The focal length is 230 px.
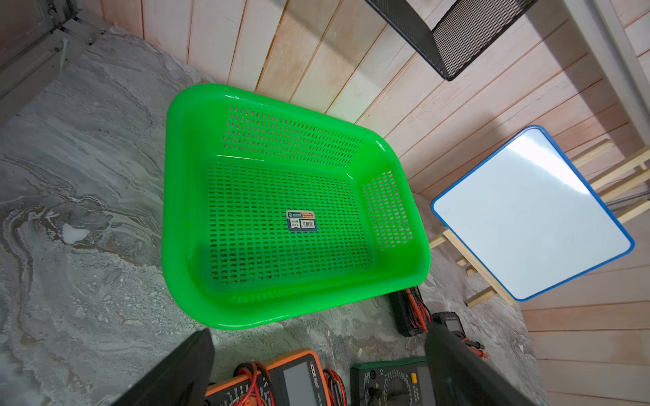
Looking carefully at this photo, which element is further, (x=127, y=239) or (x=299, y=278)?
(x=299, y=278)

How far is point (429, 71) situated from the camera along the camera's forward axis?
38.5 cm

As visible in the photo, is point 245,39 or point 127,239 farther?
point 245,39

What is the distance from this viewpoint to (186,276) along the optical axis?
0.190 metres

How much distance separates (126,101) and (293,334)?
14.70 inches

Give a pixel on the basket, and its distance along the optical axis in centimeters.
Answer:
(288,313), 22.0 centimeters

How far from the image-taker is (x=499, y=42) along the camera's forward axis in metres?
0.346

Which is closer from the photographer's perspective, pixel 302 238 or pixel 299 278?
pixel 299 278

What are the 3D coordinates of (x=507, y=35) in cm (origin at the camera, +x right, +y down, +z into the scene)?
(28.0, -24.0, 33.8)

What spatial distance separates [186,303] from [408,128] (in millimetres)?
469

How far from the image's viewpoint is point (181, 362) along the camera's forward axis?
0.074 meters

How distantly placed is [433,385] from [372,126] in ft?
1.481

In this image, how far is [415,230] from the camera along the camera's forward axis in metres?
0.379

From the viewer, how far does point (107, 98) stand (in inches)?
11.77

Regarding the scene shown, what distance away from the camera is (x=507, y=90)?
40.0 centimetres

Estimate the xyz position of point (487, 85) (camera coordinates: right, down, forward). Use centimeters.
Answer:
(29.2, -19.9, 39.6)

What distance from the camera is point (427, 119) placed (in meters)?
0.456

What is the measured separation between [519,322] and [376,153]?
0.626 meters
